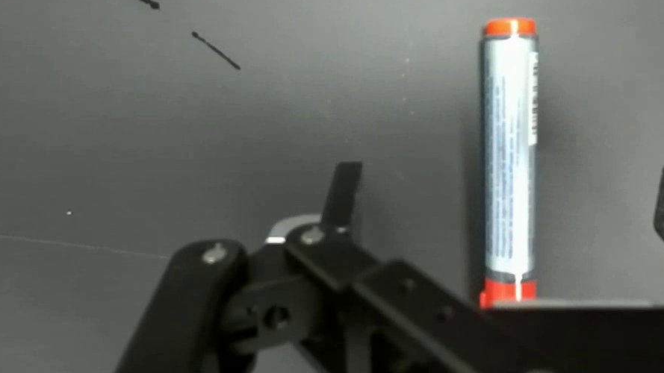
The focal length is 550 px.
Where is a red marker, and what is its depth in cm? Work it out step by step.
Position in the image: (509, 154)
Endpoints: (481, 162), (536, 163)
Size in the image = √((536 − 481)² + (163 − 162)²) = 55 px
Physical size ≈ 2.0 cm
Distance = focal length × physical size ÷ size in the image = 550 × 2.0 ÷ 55 = 20.0 cm
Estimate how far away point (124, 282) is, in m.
0.215
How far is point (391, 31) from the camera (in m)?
0.209
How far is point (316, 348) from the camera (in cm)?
11.2
